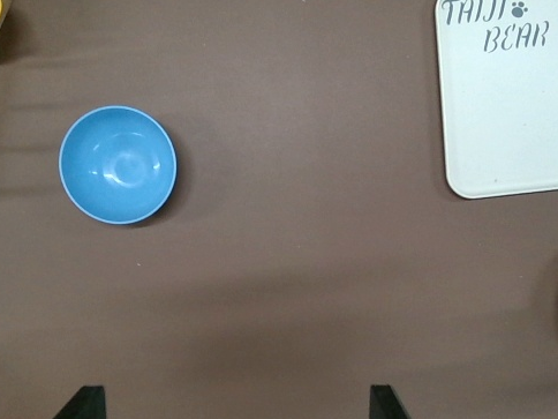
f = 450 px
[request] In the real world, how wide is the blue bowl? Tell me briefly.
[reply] 5.2 inches, roughly.
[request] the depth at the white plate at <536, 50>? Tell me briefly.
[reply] Looks like 21.7 inches.
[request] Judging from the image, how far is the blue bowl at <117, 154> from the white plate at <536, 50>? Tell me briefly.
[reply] Straight line: 21.1 inches.
